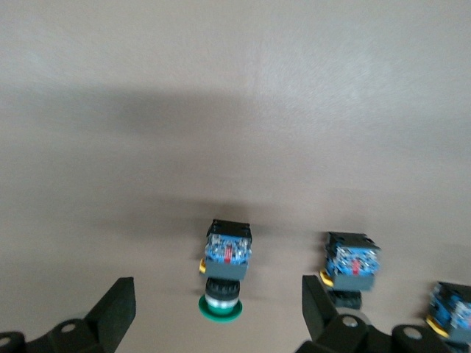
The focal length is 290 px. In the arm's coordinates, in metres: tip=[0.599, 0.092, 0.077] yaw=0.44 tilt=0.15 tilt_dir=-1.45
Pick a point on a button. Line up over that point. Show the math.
Button: at (224, 276)
Going straight down, the gripper lands at: (224, 242)
Offset right in the image ≈ -0.001 m
Offset up in the image ≈ -0.028 m
Image right, in the arm's axes = (cos(yaw), sin(yaw)) = (cos(0.44), sin(0.44)) = (0.905, 0.426)
Image up, in the arm's axes = (-sin(yaw), cos(yaw)) = (-0.426, 0.905)
Move = offset right · image right + offset up · image up = -0.001 · (0.905, 0.426) + (-0.028) · (-0.426, 0.905) = (0.011, -0.026) m
Goal = tip + move = (0.599, 0.092) + (0.011, -0.026) = (0.610, 0.066) m
Length of the move = √(0.011² + (-0.026)²) = 0.028 m
Lined up already (within 0.02 m)? 0.028 ≥ 0.02, so no
